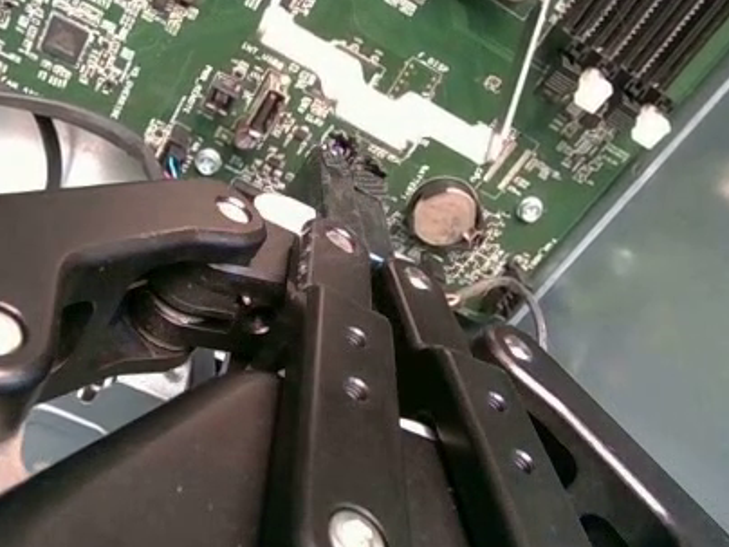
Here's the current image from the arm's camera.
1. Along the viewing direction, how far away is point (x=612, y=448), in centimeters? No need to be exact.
11
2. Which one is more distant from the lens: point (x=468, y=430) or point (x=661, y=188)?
point (x=661, y=188)
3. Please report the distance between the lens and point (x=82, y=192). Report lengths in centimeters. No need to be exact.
9
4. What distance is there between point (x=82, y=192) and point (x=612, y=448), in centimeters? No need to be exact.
9
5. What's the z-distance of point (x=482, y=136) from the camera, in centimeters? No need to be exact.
21
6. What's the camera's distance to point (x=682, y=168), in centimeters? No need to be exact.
21
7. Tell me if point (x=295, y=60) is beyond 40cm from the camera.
no
